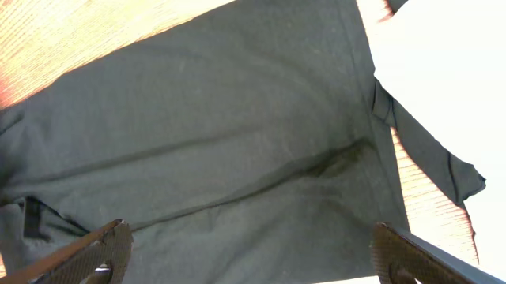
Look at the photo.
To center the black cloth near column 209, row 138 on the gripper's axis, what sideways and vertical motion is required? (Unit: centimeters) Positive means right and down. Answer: [-5.2, 5.9]
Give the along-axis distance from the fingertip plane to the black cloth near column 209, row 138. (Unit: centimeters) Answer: 22.0
